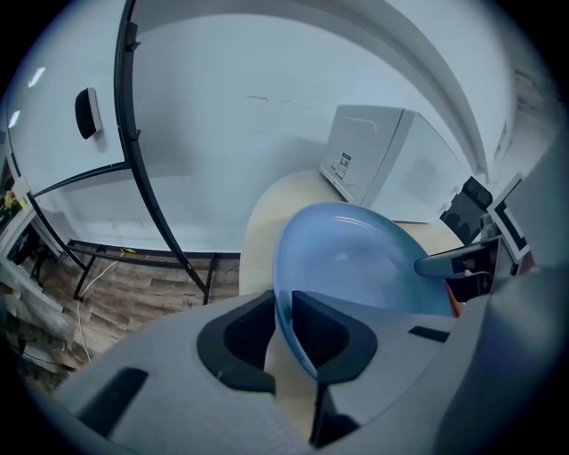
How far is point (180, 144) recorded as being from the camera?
1.396 feet

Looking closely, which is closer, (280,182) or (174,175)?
(280,182)

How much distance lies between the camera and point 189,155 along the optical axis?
0.464 metres

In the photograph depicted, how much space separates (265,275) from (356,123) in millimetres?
398

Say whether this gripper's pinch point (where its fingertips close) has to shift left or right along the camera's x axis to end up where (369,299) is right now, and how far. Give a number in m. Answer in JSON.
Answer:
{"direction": "right", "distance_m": 0.104}

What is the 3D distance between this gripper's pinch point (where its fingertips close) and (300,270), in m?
0.034

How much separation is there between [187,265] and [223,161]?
1.525 feet

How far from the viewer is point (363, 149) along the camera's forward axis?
0.259 metres

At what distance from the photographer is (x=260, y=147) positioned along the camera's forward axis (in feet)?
1.644

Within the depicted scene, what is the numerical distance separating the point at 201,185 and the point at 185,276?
2.153 ft

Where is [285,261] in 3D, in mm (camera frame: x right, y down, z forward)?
(2, 39, 140)

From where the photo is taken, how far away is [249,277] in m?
0.163

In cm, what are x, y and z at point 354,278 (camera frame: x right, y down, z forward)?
(9.0, 6.9, 15.4)

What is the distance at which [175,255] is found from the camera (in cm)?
41.4

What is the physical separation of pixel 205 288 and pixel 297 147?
0.860 m

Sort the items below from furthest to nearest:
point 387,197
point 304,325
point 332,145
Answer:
point 332,145, point 387,197, point 304,325

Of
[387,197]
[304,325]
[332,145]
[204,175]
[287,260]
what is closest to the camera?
[304,325]

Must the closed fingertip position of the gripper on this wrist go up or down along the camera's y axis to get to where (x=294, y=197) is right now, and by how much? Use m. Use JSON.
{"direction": "up", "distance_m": 0.123}

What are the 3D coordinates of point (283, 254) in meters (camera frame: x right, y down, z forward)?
(-0.001, 0.032, 0.141)

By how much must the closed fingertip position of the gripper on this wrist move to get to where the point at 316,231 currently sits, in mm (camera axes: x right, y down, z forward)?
(35, -45, 61)

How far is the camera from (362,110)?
0.237 m

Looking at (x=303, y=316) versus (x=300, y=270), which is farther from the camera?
(x=300, y=270)

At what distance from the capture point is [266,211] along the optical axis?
0.271m

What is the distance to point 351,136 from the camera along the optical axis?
29.1 cm

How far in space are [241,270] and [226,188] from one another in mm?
538

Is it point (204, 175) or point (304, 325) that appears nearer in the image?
point (304, 325)

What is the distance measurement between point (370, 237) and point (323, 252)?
9.6cm
